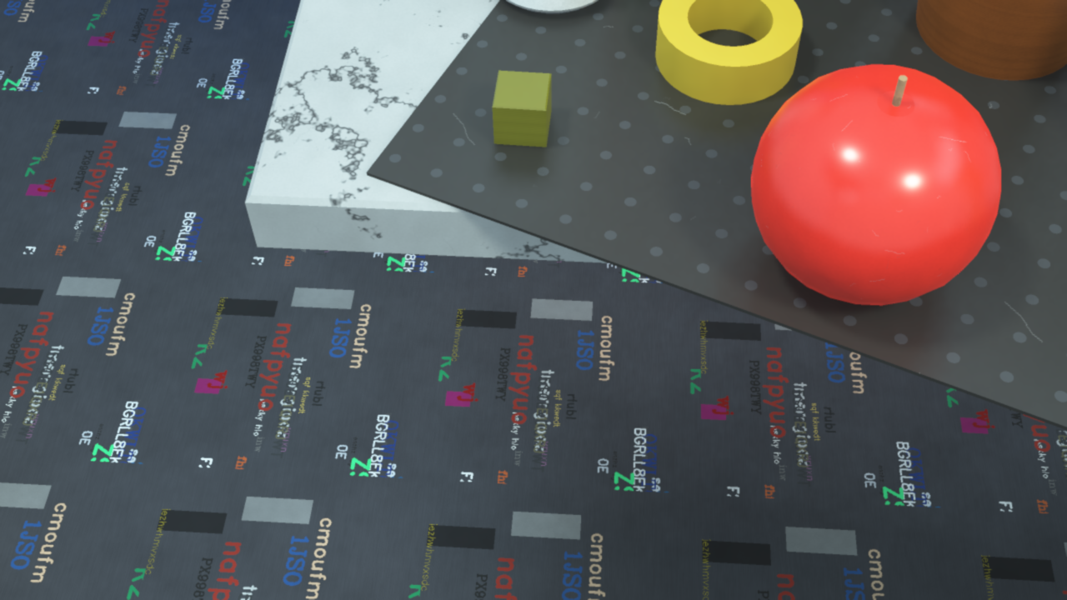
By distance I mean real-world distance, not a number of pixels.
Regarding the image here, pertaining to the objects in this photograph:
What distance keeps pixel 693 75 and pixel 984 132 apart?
12.2cm

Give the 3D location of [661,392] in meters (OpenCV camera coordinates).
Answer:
(0.119, 0.086, 1.220)

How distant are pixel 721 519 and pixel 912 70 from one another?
30.60 inches

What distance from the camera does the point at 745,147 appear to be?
478 millimetres

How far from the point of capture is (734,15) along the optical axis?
0.51m

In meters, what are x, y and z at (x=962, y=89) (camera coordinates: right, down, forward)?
(0.162, -0.079, 0.495)

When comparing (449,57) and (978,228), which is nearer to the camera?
(978,228)

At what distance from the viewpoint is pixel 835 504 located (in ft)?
3.76

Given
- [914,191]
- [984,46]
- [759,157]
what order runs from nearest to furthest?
[914,191] < [759,157] < [984,46]

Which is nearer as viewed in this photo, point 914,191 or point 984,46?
point 914,191

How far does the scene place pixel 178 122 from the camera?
144.7cm

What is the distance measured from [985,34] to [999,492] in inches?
29.90

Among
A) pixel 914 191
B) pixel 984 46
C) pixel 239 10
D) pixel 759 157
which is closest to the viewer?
pixel 914 191

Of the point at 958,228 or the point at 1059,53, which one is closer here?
the point at 958,228

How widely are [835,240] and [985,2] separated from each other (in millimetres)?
139

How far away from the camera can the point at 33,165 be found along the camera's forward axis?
4.627 feet

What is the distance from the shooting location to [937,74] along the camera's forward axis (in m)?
0.50

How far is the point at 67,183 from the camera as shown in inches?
54.84

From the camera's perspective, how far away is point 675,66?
0.49 metres

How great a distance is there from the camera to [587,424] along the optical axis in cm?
119.9

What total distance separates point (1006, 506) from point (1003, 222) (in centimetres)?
76.0

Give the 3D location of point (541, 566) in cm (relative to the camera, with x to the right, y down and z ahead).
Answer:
(0.7, 22.6, 111.3)

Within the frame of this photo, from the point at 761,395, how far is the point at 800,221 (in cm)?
83.9
